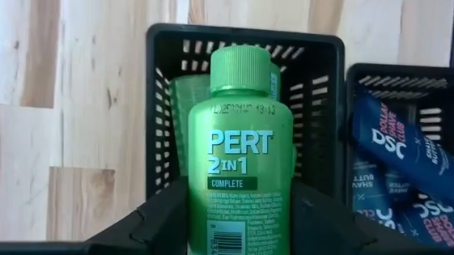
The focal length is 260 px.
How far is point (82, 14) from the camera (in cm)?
18.8
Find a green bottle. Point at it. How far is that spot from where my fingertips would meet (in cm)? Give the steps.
Where the fingertips would meet: pixel (236, 193), depth ≈ 11.0 cm
Green bottle: pixel (239, 121), depth ≈ 9.1 cm
Ahead = object depth − fingertip depth = 9.1 − 11.0 = -1.9 cm
Right of the fingertips ≈ 0.0 cm
Down from the fingertips ≈ -2.8 cm
Distance = √(ahead² + right² + down²) = √((-1.9)² + 0.0² + (-2.8)²) = 3.4 cm
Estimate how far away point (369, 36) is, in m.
0.227
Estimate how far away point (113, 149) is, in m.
0.193
